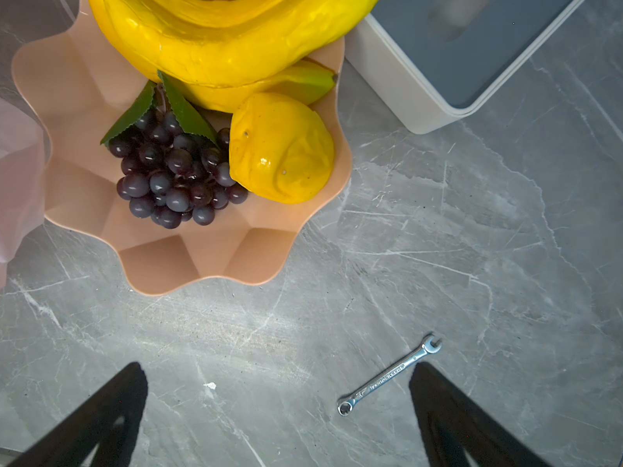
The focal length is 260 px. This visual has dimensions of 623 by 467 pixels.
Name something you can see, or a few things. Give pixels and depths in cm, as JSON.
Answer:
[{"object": "white-grey box", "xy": [442, 60], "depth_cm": 21.3}, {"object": "lemon", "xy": [280, 150], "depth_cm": 16.7}]

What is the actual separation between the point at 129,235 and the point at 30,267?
0.147 m

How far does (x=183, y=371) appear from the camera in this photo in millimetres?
276

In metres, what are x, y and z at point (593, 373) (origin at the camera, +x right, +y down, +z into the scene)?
(0.309, 0.144, 0.331)

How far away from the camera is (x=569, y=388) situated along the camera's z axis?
0.331 metres

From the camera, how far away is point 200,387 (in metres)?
0.280

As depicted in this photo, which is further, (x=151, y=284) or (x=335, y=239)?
(x=335, y=239)

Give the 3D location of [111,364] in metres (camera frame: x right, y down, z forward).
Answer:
(-0.218, 0.133, 0.265)

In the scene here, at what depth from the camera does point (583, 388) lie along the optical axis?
13.09 inches

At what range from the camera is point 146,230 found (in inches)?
8.54

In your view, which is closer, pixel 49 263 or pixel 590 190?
pixel 49 263

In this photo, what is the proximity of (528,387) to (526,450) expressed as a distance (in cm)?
34.1

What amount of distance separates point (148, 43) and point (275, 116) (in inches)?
3.95

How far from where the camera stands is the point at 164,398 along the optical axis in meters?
0.276

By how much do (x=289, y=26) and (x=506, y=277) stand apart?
0.311 meters

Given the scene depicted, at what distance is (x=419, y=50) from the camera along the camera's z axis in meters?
0.210

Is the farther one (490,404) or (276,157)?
(490,404)

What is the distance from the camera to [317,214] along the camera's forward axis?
0.895ft
